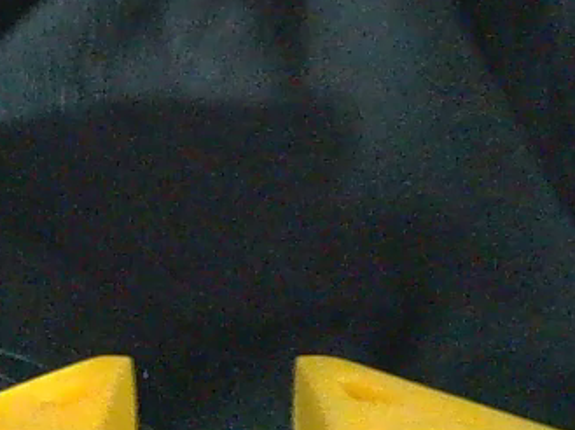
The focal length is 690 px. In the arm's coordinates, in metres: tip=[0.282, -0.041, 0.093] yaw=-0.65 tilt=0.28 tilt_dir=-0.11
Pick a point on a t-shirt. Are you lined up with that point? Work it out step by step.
T-shirt: pixel (360, 63)
Where the gripper would land: (146, 221)
Gap right in the image: about 0.046 m
Gap up in the image: about 0.032 m
Image right, in the arm's axes = (cos(yaw), sin(yaw)) = (cos(-0.65), sin(-0.65)) = (0.796, -0.605)
Image up, in the arm's axes = (-sin(yaw), cos(yaw)) = (0.605, 0.796)
Move = gap right * image right + gap up * image up = 0.046 * (0.796, -0.605) + 0.032 * (0.605, 0.796) = (0.056, -0.002) m
Target = tip + move = (0.282, -0.041) + (0.056, -0.002) = (0.338, -0.043) m
Length of the move = sqrt(0.056^2 + (-0.002)^2) = 0.056 m
Lined up (within 0.02 m)? 0.056 >= 0.02, so no
